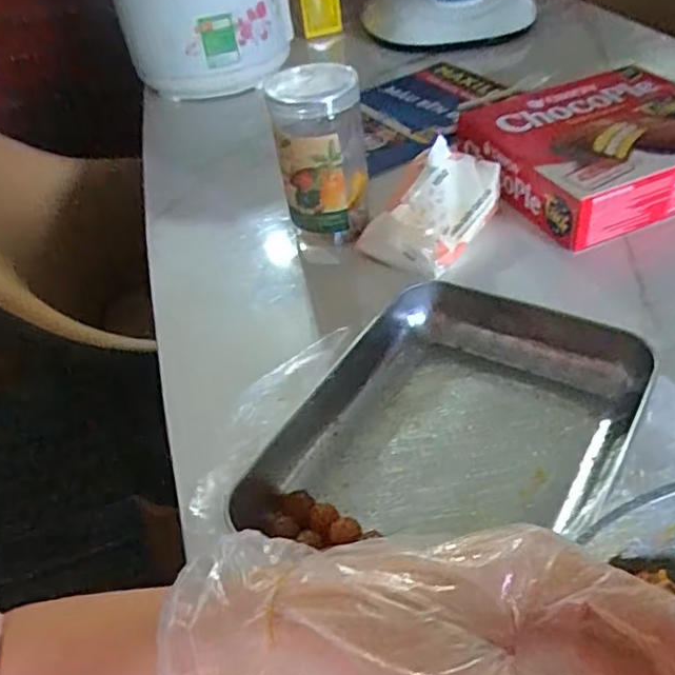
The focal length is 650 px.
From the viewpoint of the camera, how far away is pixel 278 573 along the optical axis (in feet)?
0.81

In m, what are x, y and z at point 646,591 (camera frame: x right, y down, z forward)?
(0.095, 0.078, 0.197)

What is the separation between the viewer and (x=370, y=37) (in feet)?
3.68

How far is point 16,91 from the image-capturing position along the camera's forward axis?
3.846 ft

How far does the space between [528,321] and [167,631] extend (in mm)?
336

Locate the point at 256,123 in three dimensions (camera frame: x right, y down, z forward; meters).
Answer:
(-0.124, -0.328, 1.007)

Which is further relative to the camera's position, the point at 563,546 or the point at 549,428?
the point at 549,428

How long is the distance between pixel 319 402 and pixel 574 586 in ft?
0.87

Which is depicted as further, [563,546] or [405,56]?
[405,56]

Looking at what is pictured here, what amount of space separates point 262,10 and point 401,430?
0.71m

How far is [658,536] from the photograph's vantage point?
1.077 feet

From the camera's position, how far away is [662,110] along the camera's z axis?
26.02 inches

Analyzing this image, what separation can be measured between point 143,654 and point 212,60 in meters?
0.85

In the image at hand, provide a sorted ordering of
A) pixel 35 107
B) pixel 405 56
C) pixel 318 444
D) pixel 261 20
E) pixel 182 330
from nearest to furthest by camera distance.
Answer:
pixel 318 444 → pixel 182 330 → pixel 261 20 → pixel 405 56 → pixel 35 107

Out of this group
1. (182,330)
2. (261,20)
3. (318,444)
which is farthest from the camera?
(261,20)

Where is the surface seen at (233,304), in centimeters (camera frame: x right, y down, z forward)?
(-10.5, -3.3, 66.8)

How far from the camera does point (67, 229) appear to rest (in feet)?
3.35

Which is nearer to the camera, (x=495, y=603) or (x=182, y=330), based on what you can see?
(x=495, y=603)

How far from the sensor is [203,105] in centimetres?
99.9

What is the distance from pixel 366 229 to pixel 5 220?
65.2 centimetres

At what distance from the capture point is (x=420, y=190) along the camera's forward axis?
0.59m

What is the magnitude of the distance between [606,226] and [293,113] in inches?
11.93

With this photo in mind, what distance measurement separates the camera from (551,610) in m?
0.20
